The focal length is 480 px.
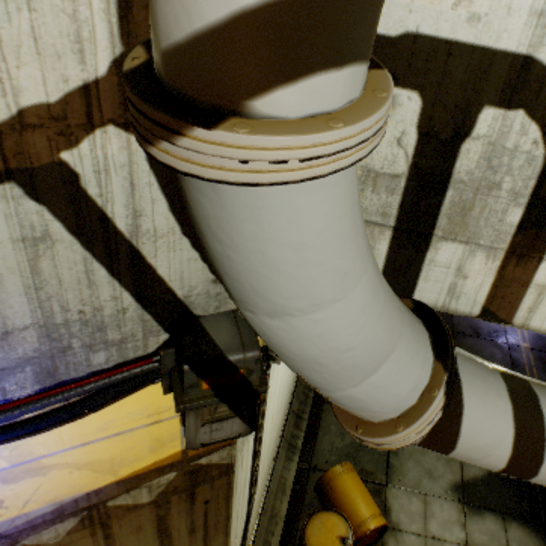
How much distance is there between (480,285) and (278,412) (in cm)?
561

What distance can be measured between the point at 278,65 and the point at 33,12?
53.1 inches

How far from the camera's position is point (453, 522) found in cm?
899

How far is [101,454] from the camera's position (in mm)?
3594

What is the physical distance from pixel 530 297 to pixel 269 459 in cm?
625

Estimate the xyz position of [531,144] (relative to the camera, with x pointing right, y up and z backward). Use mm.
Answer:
(1139, 565, -1928)

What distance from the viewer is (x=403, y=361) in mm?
1827

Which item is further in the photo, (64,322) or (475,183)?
(64,322)

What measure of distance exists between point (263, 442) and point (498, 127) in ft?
17.3

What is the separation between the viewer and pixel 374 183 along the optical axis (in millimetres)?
2258

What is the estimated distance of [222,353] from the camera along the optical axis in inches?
113

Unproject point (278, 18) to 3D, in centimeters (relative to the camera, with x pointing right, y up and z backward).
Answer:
(1, 46, -84)

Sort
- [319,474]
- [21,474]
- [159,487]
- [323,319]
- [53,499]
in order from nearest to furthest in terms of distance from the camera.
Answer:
[323,319]
[21,474]
[53,499]
[159,487]
[319,474]

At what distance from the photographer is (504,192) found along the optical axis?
2101mm

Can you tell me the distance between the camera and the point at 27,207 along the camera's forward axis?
2.27 meters

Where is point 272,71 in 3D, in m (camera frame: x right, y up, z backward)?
(0.00, 0.39, -0.91)

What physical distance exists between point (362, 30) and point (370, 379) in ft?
4.08

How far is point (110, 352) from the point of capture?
301 cm

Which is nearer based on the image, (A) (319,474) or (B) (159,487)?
(B) (159,487)

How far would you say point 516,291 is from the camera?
95.5 inches

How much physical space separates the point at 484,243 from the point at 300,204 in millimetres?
1504

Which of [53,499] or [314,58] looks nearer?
[314,58]

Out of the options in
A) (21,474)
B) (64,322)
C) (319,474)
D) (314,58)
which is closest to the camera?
(314,58)
